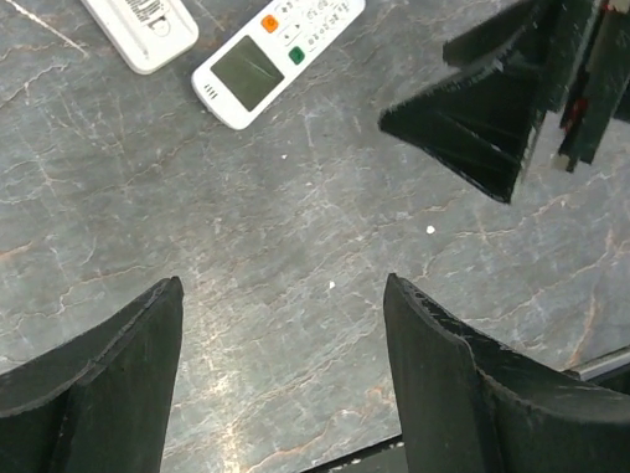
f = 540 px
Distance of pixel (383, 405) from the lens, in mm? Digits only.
407
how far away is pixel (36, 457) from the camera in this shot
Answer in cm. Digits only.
6.2
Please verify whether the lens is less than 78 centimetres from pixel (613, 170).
Yes
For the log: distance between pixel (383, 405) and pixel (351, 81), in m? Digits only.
0.243
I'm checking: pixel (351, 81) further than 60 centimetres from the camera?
No
